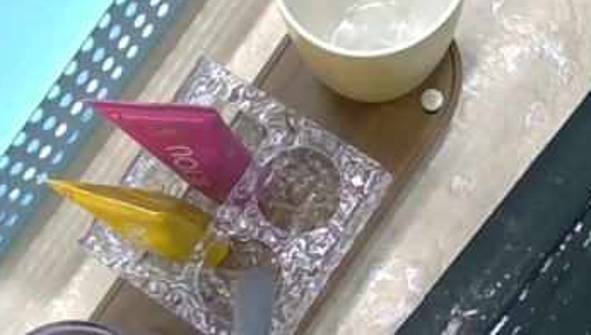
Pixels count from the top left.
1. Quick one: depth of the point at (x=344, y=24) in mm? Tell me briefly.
The camera sees the point at (x=344, y=24) at a depth of 400 mm.
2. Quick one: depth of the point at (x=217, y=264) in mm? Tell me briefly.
The camera sees the point at (x=217, y=264) at a depth of 313 mm.
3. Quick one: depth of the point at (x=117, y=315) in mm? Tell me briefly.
The camera sees the point at (x=117, y=315) at a depth of 397 mm.
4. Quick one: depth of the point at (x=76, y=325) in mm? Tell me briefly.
The camera sees the point at (x=76, y=325) at a depth of 308 mm.
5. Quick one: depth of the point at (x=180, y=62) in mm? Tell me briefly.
The camera sees the point at (x=180, y=62) at a depth of 450 mm.
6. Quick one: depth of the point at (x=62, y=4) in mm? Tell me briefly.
The camera sees the point at (x=62, y=4) at a depth of 467 mm.
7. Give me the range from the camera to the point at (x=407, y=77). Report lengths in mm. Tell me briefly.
From the viewpoint of this photo, the point at (x=407, y=77) is 342 mm away.
